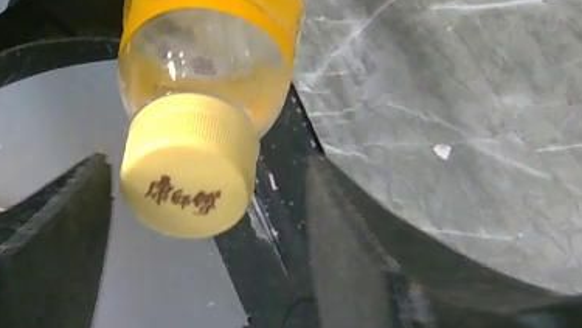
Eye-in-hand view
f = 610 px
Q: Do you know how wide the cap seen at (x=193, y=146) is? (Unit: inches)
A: 1.1
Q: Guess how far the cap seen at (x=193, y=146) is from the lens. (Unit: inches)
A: 4.9
